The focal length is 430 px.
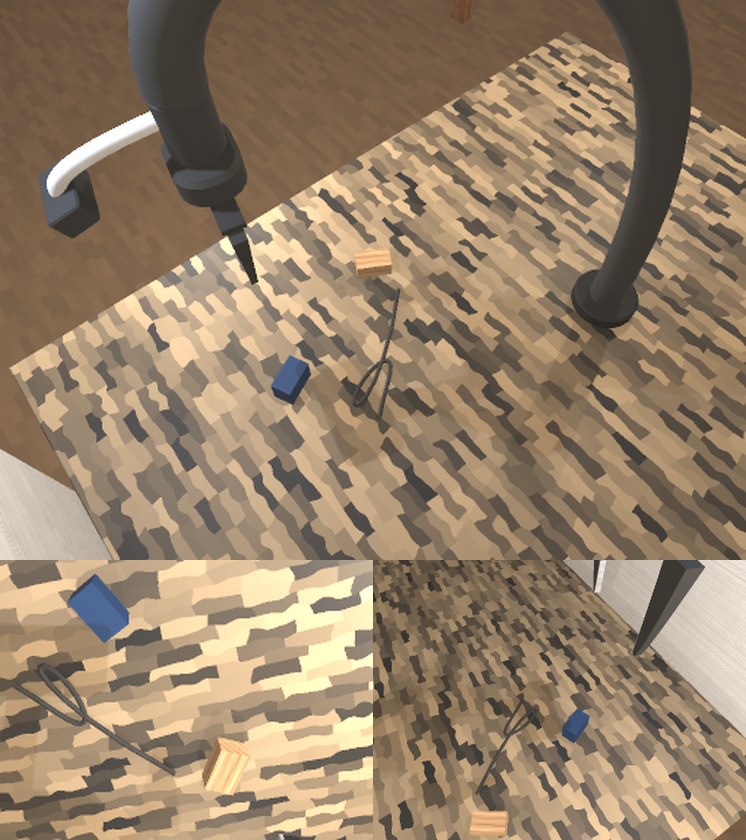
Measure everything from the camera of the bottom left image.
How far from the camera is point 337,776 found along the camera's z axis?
51.5 cm

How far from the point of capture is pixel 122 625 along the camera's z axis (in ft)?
1.20

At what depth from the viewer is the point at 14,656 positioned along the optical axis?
1.333 feet

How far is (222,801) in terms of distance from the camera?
518 millimetres

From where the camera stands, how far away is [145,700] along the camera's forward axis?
17.50 inches

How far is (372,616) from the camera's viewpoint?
1.396 ft

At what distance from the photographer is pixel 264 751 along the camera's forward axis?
0.49 meters

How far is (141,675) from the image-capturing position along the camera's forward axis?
1.413 feet

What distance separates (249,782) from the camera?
508 millimetres
